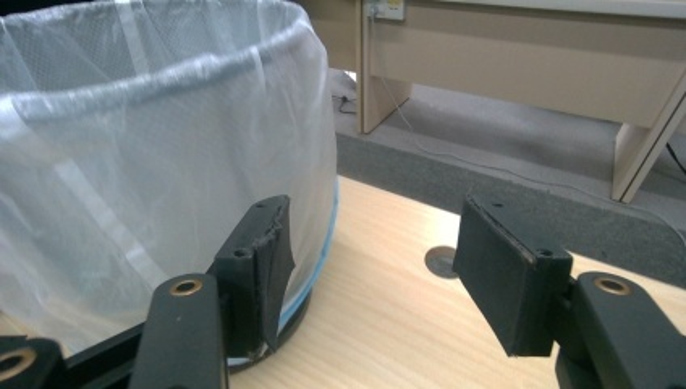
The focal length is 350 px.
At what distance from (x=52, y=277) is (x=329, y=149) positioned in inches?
6.57

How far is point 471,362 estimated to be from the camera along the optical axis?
31.5 centimetres

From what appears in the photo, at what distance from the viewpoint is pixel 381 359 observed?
32.1cm

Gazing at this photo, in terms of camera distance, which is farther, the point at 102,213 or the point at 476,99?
the point at 476,99

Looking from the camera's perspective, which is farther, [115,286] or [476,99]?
[476,99]

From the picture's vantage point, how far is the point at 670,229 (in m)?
1.25

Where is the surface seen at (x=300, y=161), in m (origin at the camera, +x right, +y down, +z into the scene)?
(-0.025, -0.020, 0.212)

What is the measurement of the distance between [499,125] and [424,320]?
5.821 ft

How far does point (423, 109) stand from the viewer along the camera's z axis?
2058mm

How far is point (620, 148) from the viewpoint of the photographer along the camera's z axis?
1541 mm

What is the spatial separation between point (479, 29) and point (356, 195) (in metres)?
1.14

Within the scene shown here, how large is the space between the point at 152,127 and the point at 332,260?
29.7 cm

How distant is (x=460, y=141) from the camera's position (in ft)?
5.82

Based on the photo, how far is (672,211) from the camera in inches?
52.10

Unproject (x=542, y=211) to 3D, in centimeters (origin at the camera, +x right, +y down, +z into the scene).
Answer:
(80.4, 7.0, 140.5)

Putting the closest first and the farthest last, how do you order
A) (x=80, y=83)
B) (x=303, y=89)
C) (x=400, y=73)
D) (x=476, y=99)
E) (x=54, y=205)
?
(x=54, y=205) < (x=303, y=89) < (x=80, y=83) < (x=400, y=73) < (x=476, y=99)

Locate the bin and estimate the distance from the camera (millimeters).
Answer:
(152, 162), 150 millimeters

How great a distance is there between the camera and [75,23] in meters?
0.28
